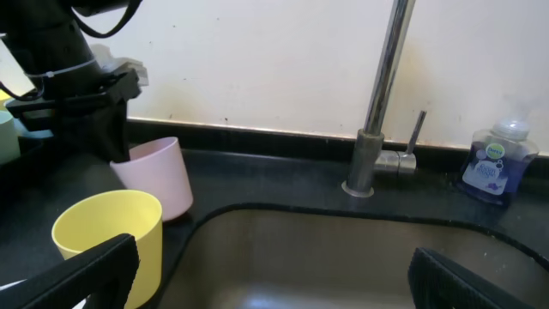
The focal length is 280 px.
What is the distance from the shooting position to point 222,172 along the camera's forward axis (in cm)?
41.1

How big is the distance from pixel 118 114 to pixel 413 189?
0.40 m

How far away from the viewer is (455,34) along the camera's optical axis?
1.303 ft

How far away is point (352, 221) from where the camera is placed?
14.15 inches

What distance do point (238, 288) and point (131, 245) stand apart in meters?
0.32

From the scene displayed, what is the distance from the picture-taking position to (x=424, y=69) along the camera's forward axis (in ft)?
1.37

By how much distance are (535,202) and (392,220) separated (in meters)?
0.24

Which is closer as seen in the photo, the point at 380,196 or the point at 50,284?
the point at 50,284

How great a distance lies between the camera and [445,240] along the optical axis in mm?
365

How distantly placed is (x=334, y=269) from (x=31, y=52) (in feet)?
1.30

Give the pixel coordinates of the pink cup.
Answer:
(154, 175)

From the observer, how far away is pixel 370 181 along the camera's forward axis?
15.09 inches

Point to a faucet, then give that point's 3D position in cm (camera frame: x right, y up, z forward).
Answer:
[377, 102], at (12.7, 6.9, 34.7)

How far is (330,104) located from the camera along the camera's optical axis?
44.0 cm

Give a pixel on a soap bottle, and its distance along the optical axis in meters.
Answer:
(496,163), 0.382 meters

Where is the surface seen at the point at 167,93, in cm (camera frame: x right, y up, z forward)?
(-16.9, 10.1, 44.0)

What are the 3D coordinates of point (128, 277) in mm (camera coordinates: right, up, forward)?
(-49, -40, 92)

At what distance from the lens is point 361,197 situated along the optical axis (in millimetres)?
384

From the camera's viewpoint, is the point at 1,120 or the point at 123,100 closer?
the point at 123,100

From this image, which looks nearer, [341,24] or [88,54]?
[88,54]
